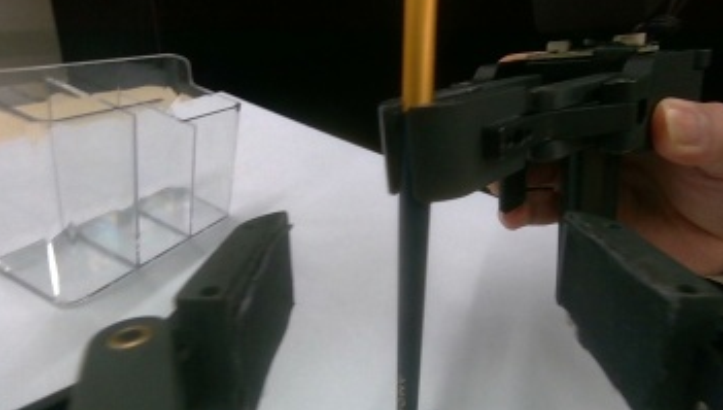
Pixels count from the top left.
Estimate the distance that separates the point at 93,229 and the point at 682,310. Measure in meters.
That's roughly 0.242 meters.
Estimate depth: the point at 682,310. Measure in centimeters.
About 6.4 centimeters from the camera.
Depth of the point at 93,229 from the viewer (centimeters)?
Depth: 22.6 centimeters.
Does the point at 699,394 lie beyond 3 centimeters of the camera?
yes
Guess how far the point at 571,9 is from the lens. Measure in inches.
7.0 inches.
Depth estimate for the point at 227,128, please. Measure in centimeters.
Close to 28.9 centimeters.
